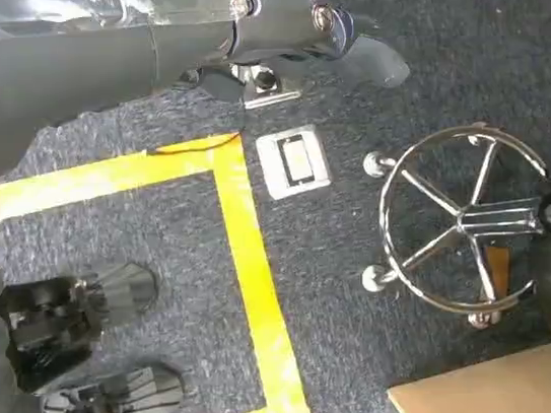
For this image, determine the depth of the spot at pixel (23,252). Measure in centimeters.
approx. 76.7 centimeters
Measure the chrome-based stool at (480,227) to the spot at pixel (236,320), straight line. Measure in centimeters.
approx. 43.2 centimeters
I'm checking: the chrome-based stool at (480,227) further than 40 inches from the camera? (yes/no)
no
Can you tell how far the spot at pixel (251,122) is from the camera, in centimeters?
approx. 80.9 centimeters
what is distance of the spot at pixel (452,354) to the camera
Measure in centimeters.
approx. 78.8 centimeters
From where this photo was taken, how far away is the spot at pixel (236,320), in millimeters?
approx. 775 millimeters
